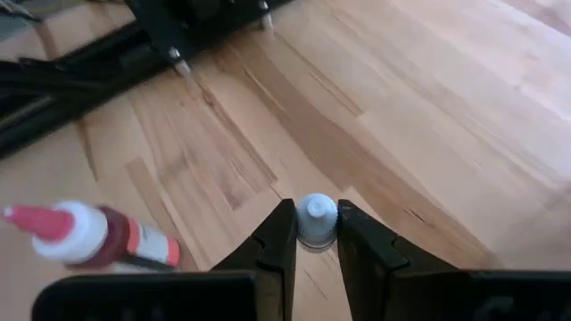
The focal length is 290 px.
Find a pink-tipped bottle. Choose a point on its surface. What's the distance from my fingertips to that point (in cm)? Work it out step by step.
Where the fingertips would meet: at (318, 209), depth: about 10.9 cm
Pink-tipped bottle: at (86, 236), depth: about 13.4 cm
Ahead = object depth - fingertip depth = 13.4 - 10.9 = 2.5 cm
Right of the fingertips: about -10.6 cm
Down from the fingertips: about 1.7 cm
Straight-line distance = sqrt(ahead^2 + right^2 + down^2) = sqrt(2.5^2 + (-10.6)^2 + 1.7^2) = 11.0 cm
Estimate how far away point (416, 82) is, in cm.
27.0
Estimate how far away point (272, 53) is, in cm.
30.3
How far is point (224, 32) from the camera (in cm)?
29.5
